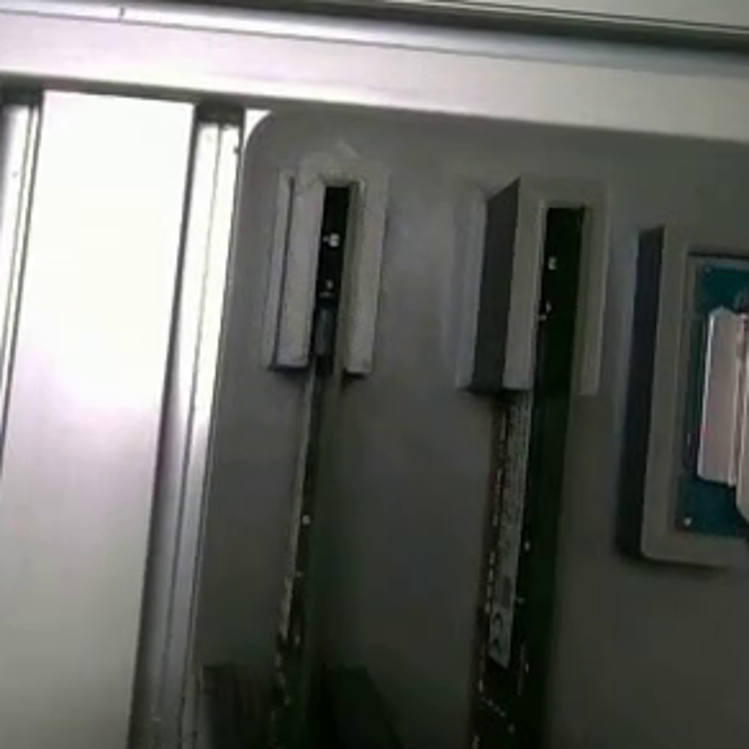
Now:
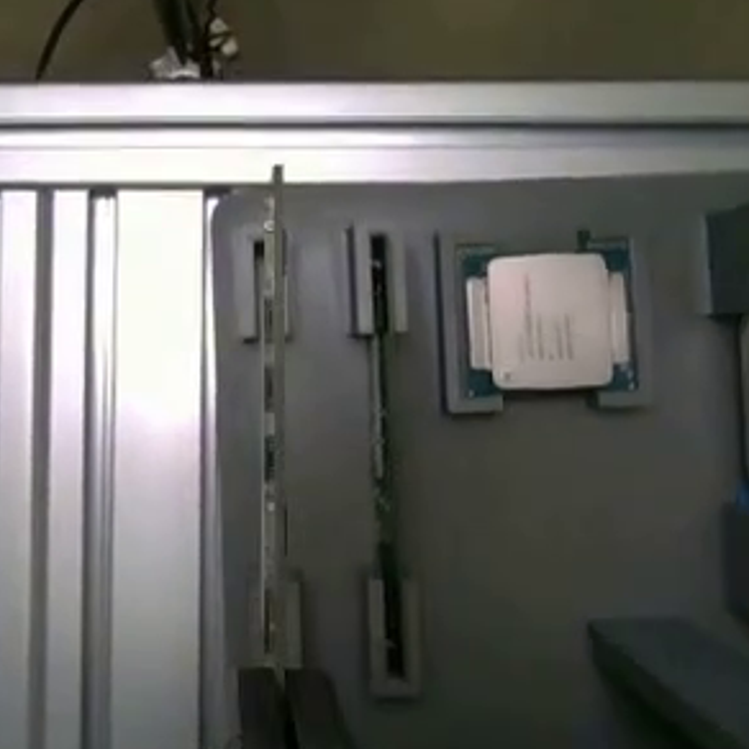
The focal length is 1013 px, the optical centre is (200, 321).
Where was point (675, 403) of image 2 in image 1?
out of view
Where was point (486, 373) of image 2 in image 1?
[723, 490]
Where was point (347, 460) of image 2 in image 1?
[437, 618]
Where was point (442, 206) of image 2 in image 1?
[662, 177]
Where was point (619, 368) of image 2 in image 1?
out of view
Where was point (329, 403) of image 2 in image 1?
[416, 509]
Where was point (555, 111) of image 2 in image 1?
out of view
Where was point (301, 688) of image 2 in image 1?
on the gripper
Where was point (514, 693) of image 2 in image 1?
out of view
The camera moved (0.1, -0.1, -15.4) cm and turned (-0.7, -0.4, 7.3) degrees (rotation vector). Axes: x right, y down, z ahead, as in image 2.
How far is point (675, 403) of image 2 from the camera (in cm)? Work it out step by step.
Same point in image 1: out of view, so can't triangulate
Depth by eye ≈ 32.9 cm
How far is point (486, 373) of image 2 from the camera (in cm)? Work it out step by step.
Same point in image 1: (723, 490)
Lens distortion: small
With the camera's turn undone = (723, 490) rotated by (0.7, 0.4, -7.3) degrees = (748, 410)
Shift in x = 748 − 486 = 262 px
Pixels from centre = 748 − 200 = 548 px
Depth = (focal length × move right − pixels from centre × move ahead) ÷ shift = (1013 × 0.1 − 548 × (-15.4)) ÷ 262 = (101.3 − (-8439.2)) ÷ 262 = 8540.5 ÷ 262 = 32.6 cm
